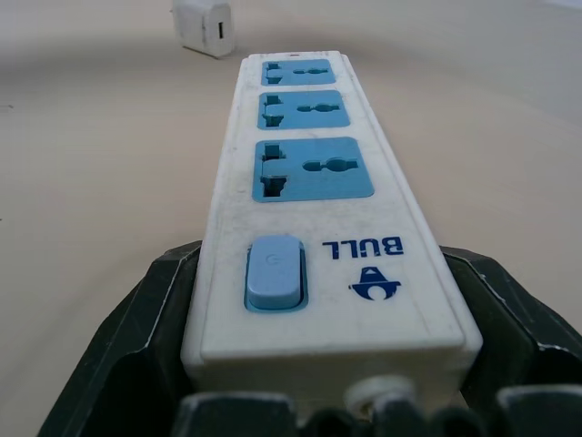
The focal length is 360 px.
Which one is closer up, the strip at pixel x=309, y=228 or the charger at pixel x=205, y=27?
strip

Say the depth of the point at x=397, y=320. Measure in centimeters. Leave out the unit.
6.3

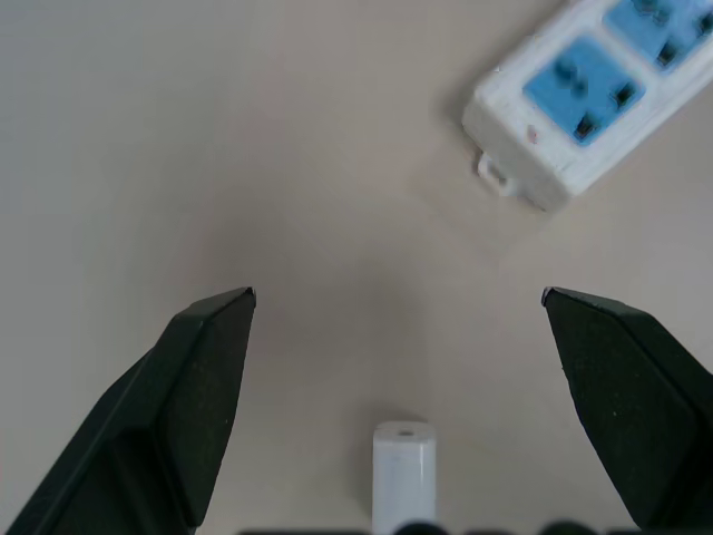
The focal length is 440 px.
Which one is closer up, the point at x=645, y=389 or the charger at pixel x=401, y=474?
point at x=645, y=389

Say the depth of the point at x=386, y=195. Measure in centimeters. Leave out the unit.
20.7

